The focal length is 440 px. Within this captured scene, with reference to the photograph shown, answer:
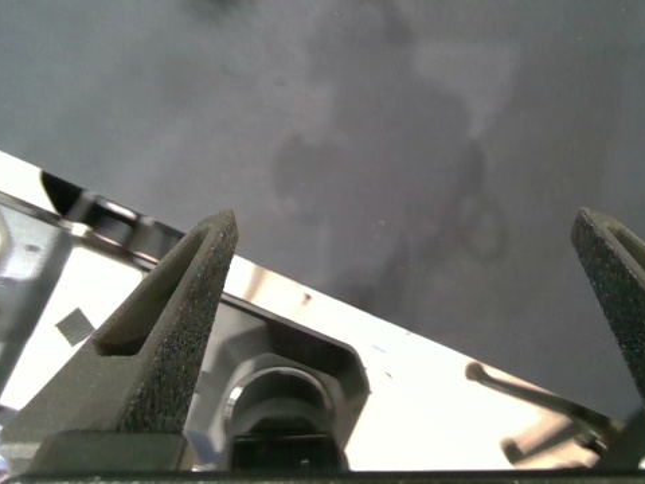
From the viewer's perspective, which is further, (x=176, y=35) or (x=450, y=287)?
(x=450, y=287)

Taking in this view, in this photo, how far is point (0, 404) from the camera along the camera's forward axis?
425 mm

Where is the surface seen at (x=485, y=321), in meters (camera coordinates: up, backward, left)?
(-0.062, -0.327, -0.126)

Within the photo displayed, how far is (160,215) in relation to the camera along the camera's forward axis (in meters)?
0.310

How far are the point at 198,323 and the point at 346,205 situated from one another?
0.204m

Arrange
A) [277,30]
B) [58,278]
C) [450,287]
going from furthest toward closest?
1. [58,278]
2. [450,287]
3. [277,30]

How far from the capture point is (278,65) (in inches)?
10.17

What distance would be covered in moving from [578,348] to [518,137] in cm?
18.6

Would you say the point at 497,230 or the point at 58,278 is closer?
the point at 497,230

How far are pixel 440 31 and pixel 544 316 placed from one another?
0.722 ft

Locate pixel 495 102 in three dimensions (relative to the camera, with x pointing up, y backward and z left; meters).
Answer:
(0.085, -0.256, -0.105)

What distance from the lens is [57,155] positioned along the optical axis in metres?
0.297

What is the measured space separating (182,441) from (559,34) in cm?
27.4

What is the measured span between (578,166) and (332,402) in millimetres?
273

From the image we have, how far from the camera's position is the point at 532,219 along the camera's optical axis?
11.29 inches

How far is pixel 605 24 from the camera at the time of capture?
23.1cm

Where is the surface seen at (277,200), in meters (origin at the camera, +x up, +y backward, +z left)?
(0.027, -0.298, 0.029)

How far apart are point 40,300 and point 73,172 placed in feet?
0.508

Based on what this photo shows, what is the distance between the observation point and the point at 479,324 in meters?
0.329

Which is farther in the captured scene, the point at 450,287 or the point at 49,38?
the point at 450,287

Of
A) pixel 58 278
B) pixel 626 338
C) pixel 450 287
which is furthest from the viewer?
pixel 58 278

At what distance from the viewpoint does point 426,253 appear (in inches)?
12.03

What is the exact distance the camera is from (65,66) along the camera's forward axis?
27.1 cm
